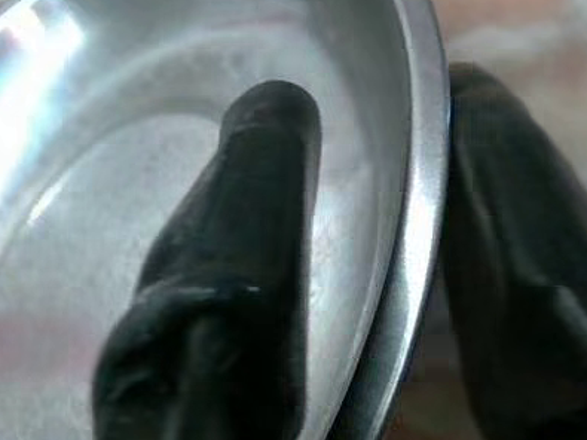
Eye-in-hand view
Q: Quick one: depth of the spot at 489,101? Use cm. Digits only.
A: 7.9
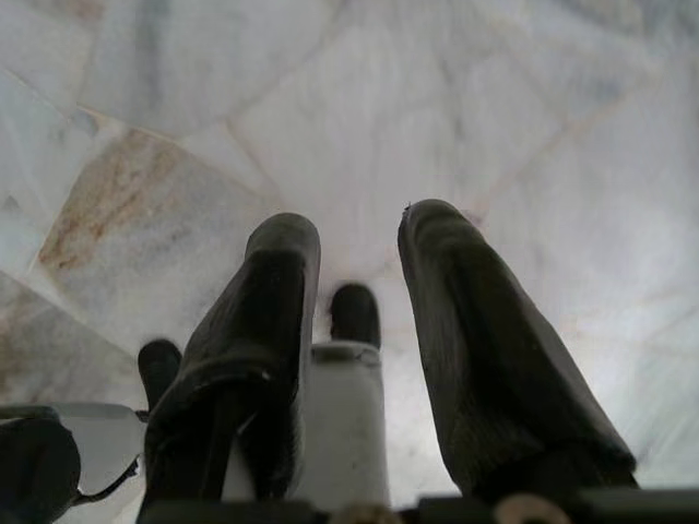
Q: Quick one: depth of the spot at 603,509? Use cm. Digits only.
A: 6.5
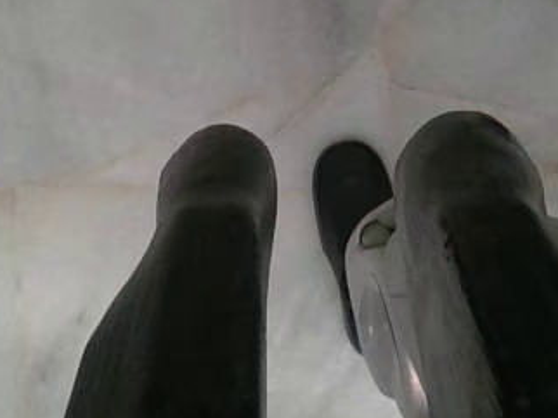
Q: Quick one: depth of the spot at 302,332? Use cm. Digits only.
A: 63.5
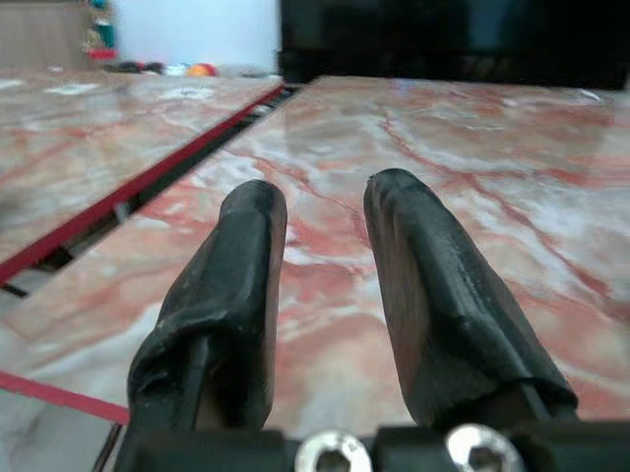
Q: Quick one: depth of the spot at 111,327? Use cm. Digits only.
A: 25.4
